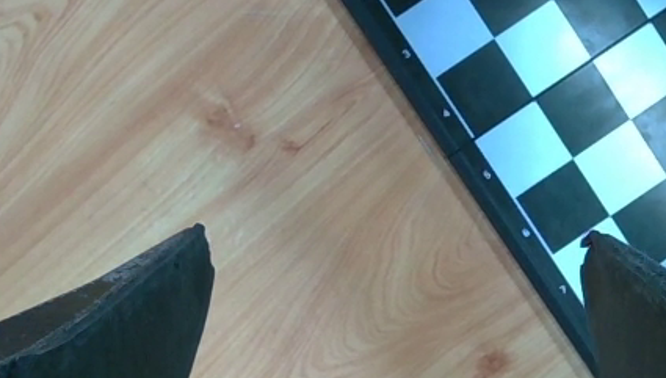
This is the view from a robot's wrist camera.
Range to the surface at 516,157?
Approximately 11.8 in

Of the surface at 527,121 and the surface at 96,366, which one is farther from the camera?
The surface at 527,121

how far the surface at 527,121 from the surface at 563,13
Approximately 2.0 in

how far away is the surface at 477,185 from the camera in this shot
Approximately 11.9 in

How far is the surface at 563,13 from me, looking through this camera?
Approximately 11.5 in

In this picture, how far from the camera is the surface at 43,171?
Approximately 13.0 in

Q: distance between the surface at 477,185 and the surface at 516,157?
Approximately 0.9 in

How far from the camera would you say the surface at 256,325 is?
Approximately 13.0 in

